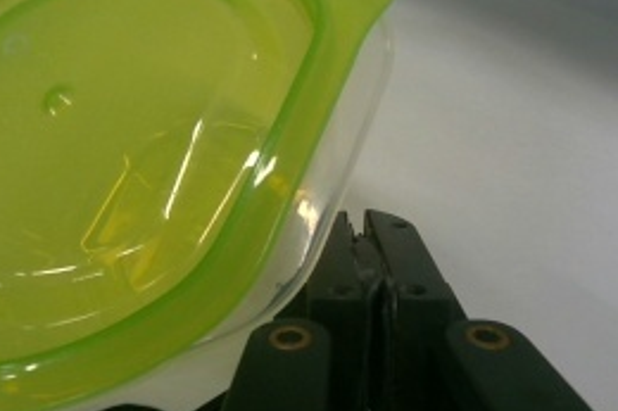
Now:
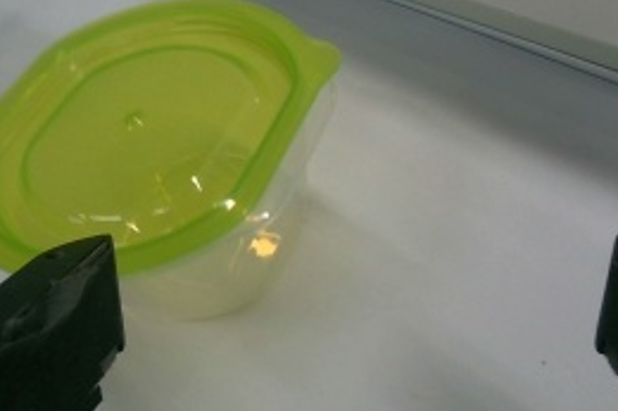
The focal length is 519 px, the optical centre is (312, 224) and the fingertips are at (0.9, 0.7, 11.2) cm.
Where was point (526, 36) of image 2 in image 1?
out of view
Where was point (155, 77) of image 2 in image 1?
[91, 17]
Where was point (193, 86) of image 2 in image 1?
[147, 31]
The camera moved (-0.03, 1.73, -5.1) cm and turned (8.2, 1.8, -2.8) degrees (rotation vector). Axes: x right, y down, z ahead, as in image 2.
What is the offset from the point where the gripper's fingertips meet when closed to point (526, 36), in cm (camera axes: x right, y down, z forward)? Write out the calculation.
Match in image 1: out of view, so can't triangulate
Estimated depth ~ 20.4 cm
Right of the camera = (x - centre x) * depth / focal length = (526 - 312) * 20.4 / 519 = 8.4 cm
Down from the camera = (y - centre y) * depth / focal length = (36 - 224) * 20.4 / 519 = -7.4 cm
From the fingertips = (right, down, depth) - fingertips = (8.4, -7.4, 20.4) - (0.9, 0.7, 11.2) = (7.5, -8.1, 9.2) cm
Between the fingers? no
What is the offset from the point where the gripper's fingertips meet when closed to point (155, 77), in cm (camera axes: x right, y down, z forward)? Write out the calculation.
Match in image 1: (91, 17)
Lens distortion: small
With the camera's turn undone = (91, 17) rotated by (-8.2, -1.8, 2.8) degrees = (91, 86)
Parallax in x = 91 - 155 = -64 px
Pixels from centre = 91 - 312 = -221 px
Depth = (focal length * move right - pixels from centre * move ahead) / parallax = (519 * (-0.03) - (-221) * (-5.1)) / (-64) = (-15.57 - 1127.1) / (-64) = -1142.67 / (-64) = 17.9 cm
Right of the camera = (x - centre x) * depth / focal length = (155 - 312) * 17.9 / 519 = -5.4 cm
Down from the camera = (y - centre y) * depth / focal length = (77 - 224) * 17.9 / 519 = -5.1 cm
From the fingertips = (right, down, depth) - fingertips = (-5.4, -5.1, 17.9) - (0.9, 0.7, 11.2) = (-6.3, -5.8, 6.7) cm
Between the fingers? no
